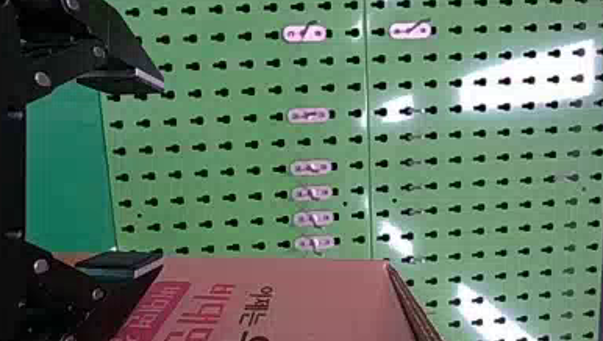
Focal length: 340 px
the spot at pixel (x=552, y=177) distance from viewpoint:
0.65 m
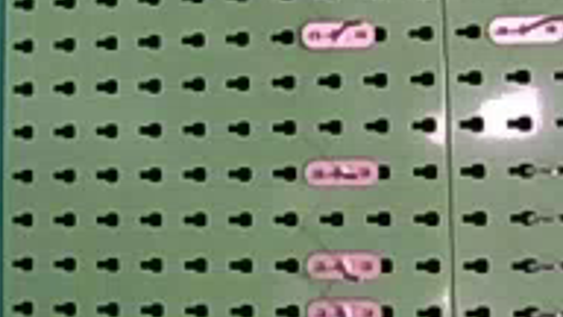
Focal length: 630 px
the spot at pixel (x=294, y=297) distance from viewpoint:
0.68 m
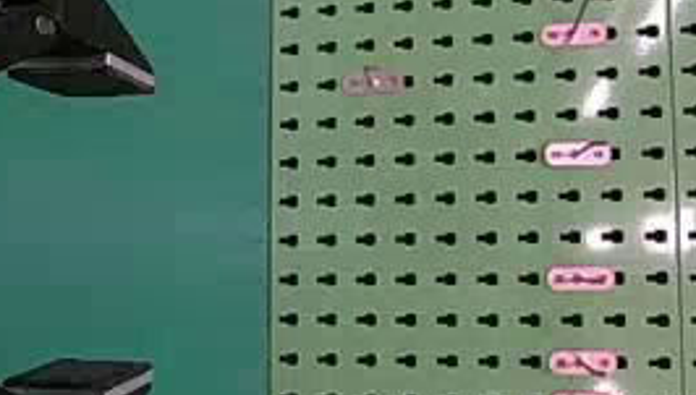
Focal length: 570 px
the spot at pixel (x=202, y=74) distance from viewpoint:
0.77 m
